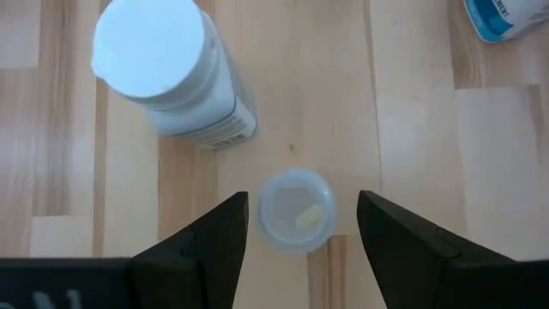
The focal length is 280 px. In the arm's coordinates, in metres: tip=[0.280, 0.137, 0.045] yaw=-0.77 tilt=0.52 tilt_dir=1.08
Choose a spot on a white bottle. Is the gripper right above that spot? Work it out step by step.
White bottle: pixel (163, 61)
Spot straight below the gripper: (306, 203)
Error right in the picture: about -0.043 m
Error up in the picture: about 0.046 m
Picture right, in the arm's axes = (cos(yaw), sin(yaw)) = (cos(-0.77), sin(-0.77)) = (0.718, -0.696)
Picture up, in the arm's axes = (-sin(yaw), cos(yaw)) = (0.696, 0.718)
Move = error right * picture right + error up * picture up = -0.043 * (0.718, -0.696) + 0.046 * (0.696, 0.718) = (0.001, 0.063) m
Goal = tip + move = (0.280, 0.137) + (0.001, 0.063) = (0.281, 0.200) m
Length of the move = sqrt(0.001^2 + 0.063^2) = 0.063 m
Lined up (within 0.02 m)? 0.063 >= 0.02, so no
